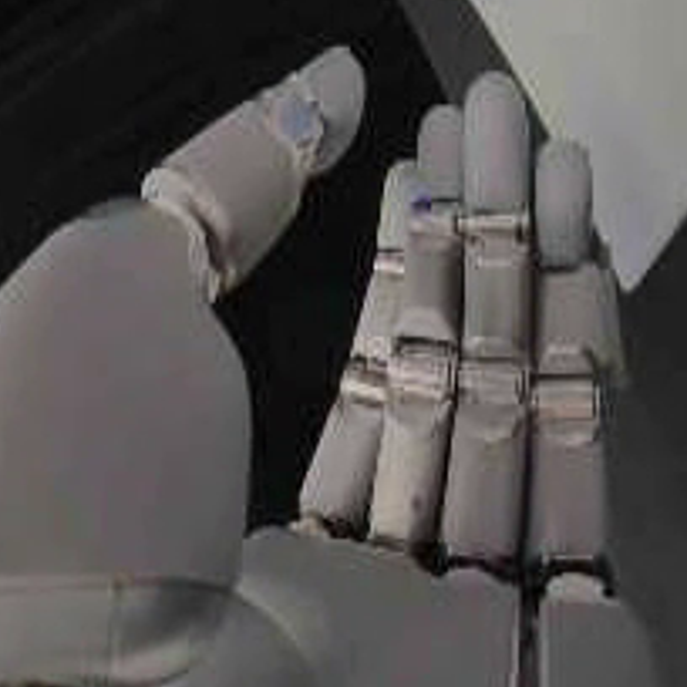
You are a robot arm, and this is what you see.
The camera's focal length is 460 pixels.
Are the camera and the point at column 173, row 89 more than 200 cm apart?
No.
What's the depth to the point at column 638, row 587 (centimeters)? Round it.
About 25 cm.
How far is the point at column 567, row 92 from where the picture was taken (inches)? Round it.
About 7 in.
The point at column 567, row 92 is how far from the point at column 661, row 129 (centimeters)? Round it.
About 6 cm.
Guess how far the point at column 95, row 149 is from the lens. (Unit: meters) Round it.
About 0.94 m.
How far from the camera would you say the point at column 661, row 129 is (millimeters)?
About 129 mm.
